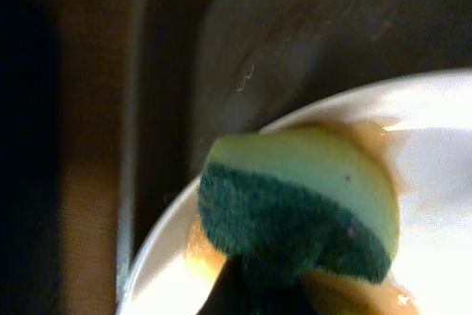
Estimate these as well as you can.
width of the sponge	3.7 cm
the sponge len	5.6 cm
